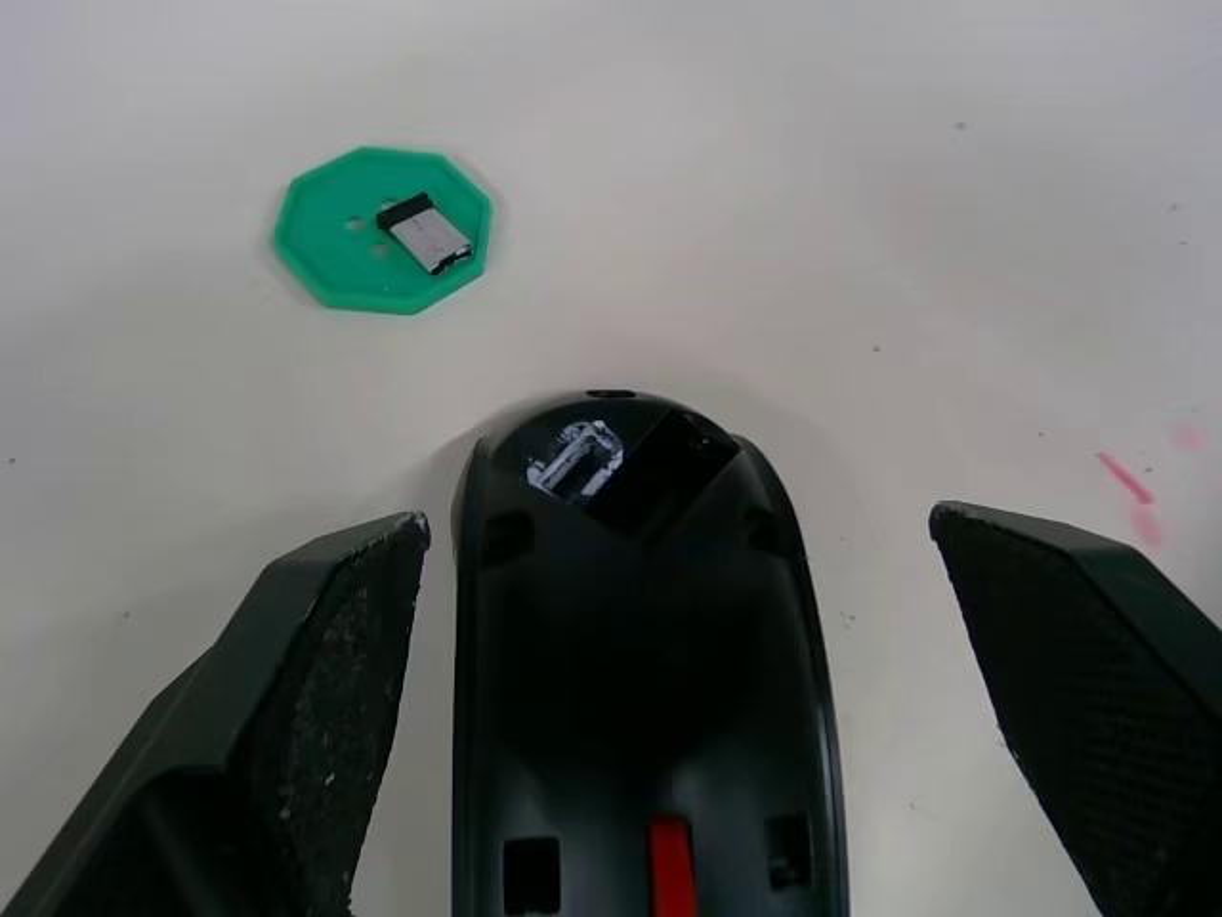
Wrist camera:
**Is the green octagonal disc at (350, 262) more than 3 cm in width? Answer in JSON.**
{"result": true}

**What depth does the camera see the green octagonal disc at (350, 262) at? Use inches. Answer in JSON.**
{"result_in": 6.6}

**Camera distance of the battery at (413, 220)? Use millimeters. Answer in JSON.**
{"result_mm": 172}

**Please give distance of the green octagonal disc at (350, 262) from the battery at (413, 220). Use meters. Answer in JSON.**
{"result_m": 0.017}

